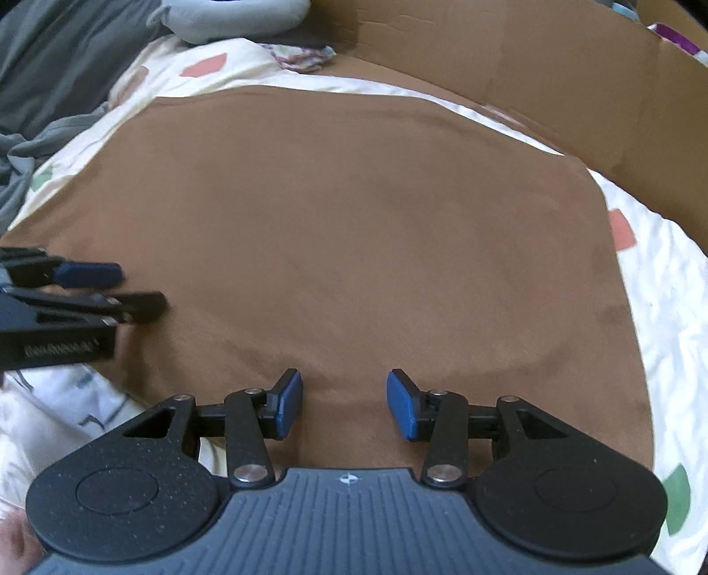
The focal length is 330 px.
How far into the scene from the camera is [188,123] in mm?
311

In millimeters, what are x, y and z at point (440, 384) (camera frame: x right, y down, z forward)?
(46, 43, 163)

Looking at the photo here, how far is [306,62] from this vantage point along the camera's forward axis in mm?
461

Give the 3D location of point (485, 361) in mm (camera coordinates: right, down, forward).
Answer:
(73, 32, 169)

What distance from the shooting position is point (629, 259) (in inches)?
8.60

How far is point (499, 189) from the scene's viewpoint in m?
0.24

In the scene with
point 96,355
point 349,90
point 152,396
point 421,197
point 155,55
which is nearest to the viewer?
point 96,355

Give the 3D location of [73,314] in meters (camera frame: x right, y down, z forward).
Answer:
(-0.126, 0.006, 0.110)

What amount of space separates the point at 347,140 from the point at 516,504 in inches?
11.59

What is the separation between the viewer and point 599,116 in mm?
269

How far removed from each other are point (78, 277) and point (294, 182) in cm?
18.1

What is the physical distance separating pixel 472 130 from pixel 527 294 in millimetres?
184

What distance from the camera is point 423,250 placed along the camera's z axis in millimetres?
213

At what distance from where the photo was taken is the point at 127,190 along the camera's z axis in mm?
263

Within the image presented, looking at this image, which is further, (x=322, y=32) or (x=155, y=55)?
(x=322, y=32)

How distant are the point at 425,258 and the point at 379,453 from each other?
0.405 ft

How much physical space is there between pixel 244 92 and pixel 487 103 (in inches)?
13.44

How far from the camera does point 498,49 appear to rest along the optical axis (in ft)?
1.05

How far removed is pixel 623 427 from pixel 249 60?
598mm

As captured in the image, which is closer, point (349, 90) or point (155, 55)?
point (349, 90)

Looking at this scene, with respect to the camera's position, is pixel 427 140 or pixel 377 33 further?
pixel 377 33

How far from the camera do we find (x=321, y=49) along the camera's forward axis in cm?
46.5

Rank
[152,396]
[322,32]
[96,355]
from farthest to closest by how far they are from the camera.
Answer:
1. [322,32]
2. [152,396]
3. [96,355]
